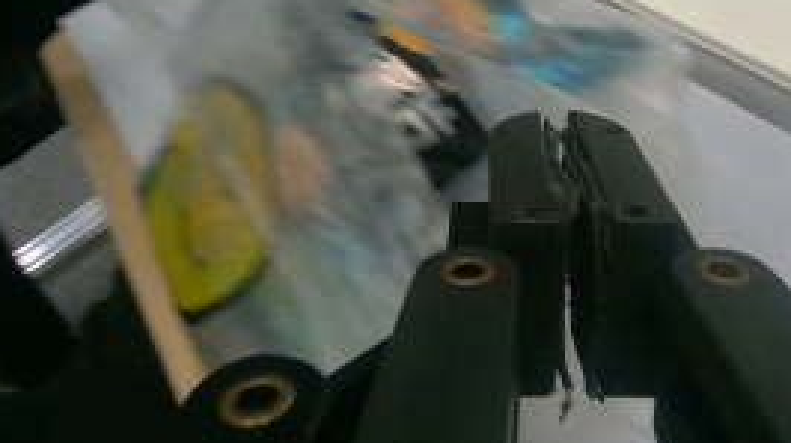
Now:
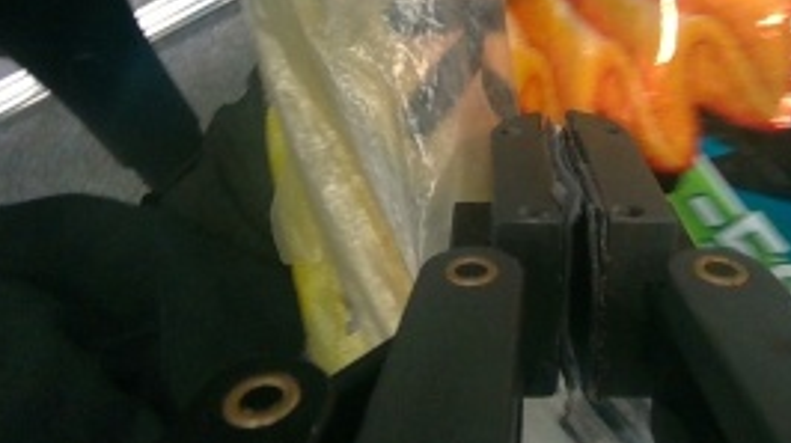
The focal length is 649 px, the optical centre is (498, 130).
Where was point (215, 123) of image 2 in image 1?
[87, 322]
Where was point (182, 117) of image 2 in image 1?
[56, 327]
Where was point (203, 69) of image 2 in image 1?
[74, 302]
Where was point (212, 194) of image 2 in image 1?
[85, 371]
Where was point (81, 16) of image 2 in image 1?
out of view
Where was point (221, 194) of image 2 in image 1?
[92, 369]
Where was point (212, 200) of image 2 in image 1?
[85, 375]
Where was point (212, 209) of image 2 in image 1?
[85, 382]
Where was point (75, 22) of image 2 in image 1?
out of view
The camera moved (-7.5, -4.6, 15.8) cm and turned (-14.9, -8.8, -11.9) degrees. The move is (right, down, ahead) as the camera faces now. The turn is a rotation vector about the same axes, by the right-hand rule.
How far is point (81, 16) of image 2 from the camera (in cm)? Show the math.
Same point in image 1: out of view, so can't triangulate
Depth by eye: about 37.5 cm
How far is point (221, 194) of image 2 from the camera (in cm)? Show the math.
Same point in image 1: (92, 369)
Lens distortion: small
Without the rotation = (92, 369) rotated by (14.9, 8.8, 11.9) degrees = (214, 113)
Disparity in y = 113 - 194 = -81 px
Pixels from centre = 113 - 130 = -17 px
Depth = (focal length * move down - pixels from centre * move ahead) / disparity = (649 * (-4.6) - (-17) * 15.8) / (-81) = (-2985.4 - (-268.6)) / (-81) = -2716.8 / (-81) = 33.5 cm
